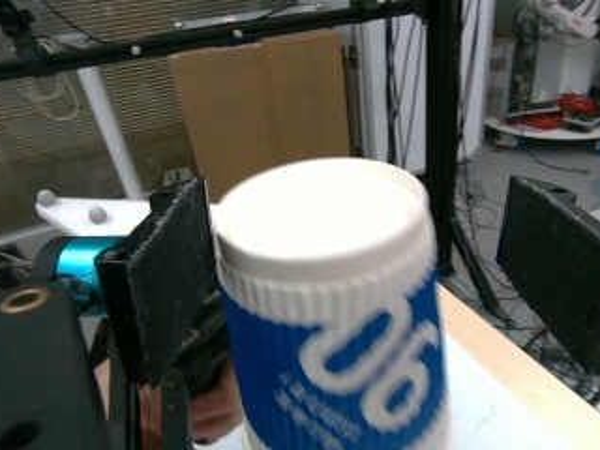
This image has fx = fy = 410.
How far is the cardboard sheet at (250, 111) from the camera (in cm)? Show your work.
True size: about 71.3 cm
Edges: (186, 129), (343, 87)
Size in the image = sqrt((343 - 186)^2 + (129 - 87)^2) = 163 px
Depth = focal length * true size / size in the image = 410 * 71.3 / 163 = 179.3 cm
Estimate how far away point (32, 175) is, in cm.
216.0
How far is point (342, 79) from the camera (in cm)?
182.0
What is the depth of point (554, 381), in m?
0.493
